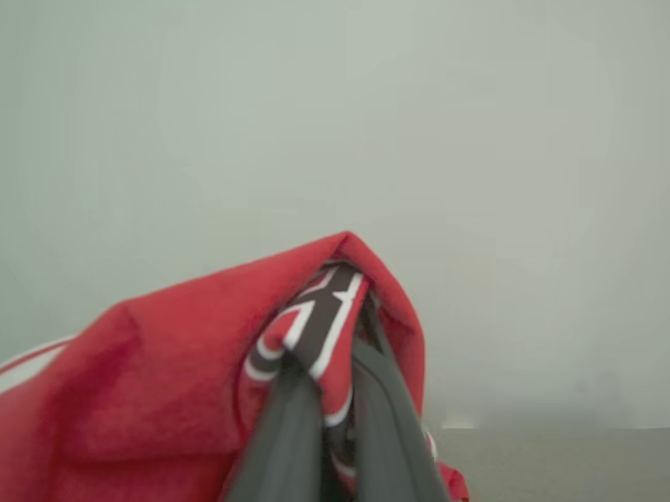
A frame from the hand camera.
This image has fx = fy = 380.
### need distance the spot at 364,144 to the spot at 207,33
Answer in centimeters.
Straight line: 26.3 cm.

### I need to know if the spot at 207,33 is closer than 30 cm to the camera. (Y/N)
N.

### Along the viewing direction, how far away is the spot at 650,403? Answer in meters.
The depth is 0.805 m.

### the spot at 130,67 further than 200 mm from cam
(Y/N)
Y.

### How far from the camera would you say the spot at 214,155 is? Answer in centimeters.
Close to 56.8 cm.

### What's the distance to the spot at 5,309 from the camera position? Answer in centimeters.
About 58.3 cm.

